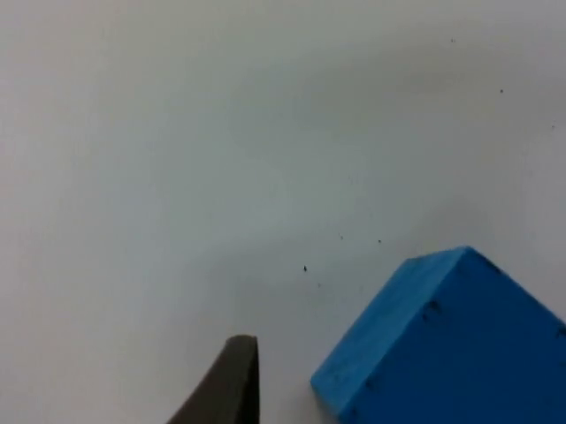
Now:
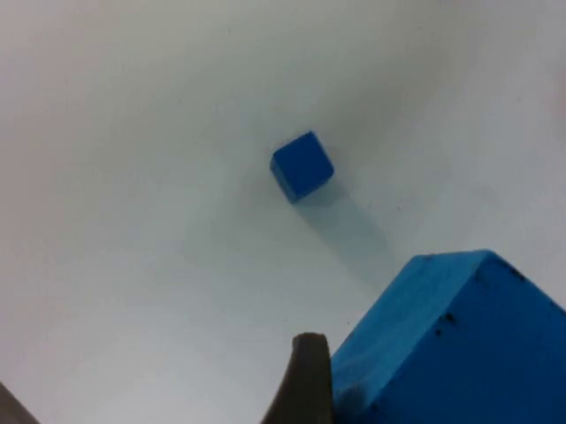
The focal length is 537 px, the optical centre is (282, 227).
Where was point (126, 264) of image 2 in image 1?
out of view
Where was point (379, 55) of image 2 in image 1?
out of view
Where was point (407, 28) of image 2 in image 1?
out of view
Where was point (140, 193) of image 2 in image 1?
out of view
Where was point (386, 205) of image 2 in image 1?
out of view
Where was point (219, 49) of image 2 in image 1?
out of view
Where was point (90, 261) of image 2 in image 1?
out of view
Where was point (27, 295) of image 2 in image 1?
out of view
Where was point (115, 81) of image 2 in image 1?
out of view
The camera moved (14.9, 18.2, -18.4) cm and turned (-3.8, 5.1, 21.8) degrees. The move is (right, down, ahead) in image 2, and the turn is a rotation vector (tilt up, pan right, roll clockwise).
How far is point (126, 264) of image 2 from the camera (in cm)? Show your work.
Same point in image 1: out of view, so can't triangulate
Depth ≈ 33.7 cm
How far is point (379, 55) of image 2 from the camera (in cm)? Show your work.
Same point in image 1: out of view, so can't triangulate
Depth ≈ 37.4 cm
